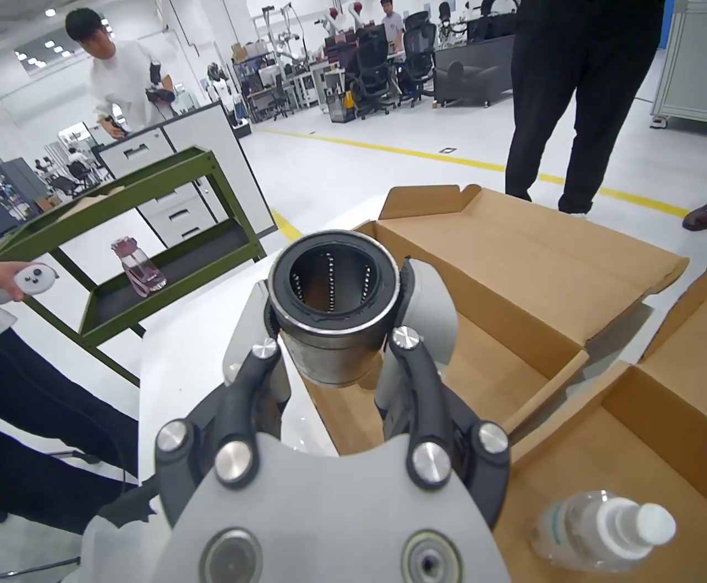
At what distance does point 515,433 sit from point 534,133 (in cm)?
116.3

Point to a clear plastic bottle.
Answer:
[598, 533]

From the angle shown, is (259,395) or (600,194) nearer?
(259,395)

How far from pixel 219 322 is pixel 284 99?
19.639 ft

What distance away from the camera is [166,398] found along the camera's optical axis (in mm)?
375

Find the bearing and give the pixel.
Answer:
(334, 301)

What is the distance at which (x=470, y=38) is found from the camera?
2.411 metres

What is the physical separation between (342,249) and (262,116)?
628.8cm

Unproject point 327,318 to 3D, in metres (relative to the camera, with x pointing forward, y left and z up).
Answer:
(0.098, 0.006, -0.013)

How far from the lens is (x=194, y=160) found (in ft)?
2.466

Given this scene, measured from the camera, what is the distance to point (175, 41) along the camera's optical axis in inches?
179.10

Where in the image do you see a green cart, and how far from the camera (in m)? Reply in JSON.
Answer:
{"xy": [159, 222], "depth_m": 1.698}

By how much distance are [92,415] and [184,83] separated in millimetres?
6397

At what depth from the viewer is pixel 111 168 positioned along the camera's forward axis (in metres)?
1.436

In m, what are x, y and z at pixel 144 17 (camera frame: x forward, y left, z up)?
(4.315, 3.626, 4.837)

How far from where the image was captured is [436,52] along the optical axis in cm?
268.6

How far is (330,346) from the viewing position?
0.100m

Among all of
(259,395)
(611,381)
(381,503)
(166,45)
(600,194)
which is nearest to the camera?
(381,503)

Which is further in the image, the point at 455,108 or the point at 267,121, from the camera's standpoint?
the point at 267,121

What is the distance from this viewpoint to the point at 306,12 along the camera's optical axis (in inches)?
182.95
